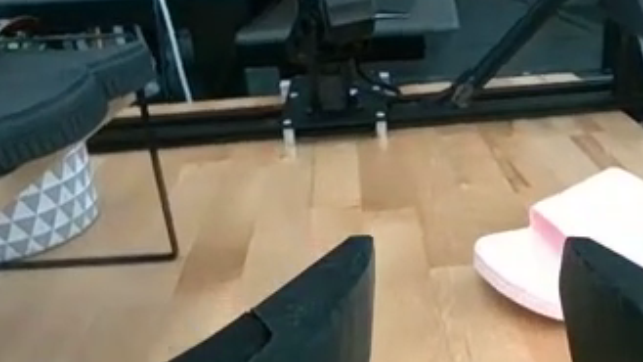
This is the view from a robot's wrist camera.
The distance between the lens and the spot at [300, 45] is 719 millimeters.
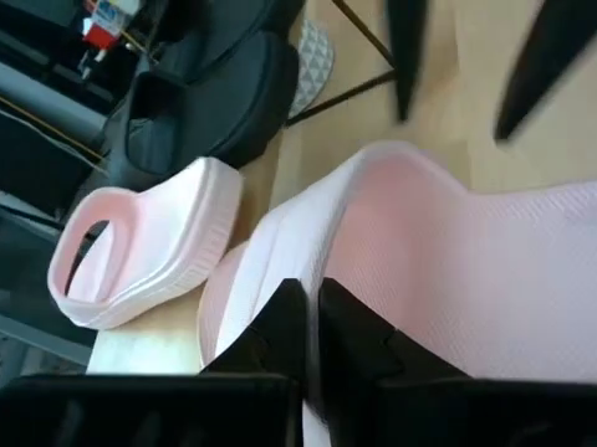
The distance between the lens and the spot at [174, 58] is 346 millimeters.
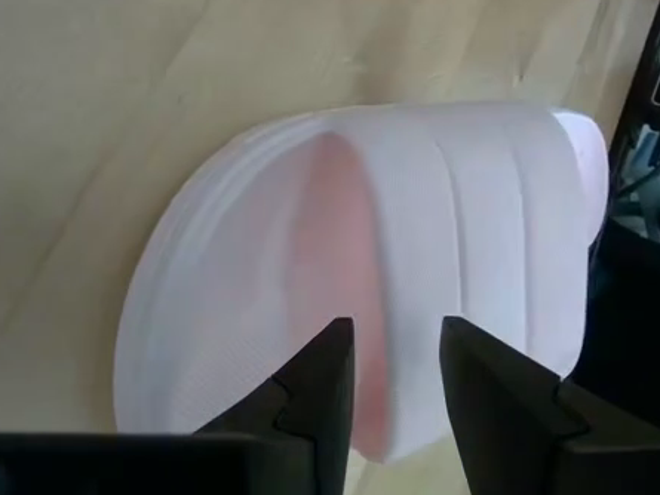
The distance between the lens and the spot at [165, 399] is 112 millimeters.
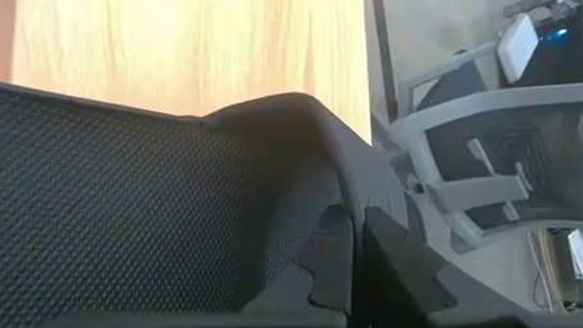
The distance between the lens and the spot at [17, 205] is 116 millimeters.
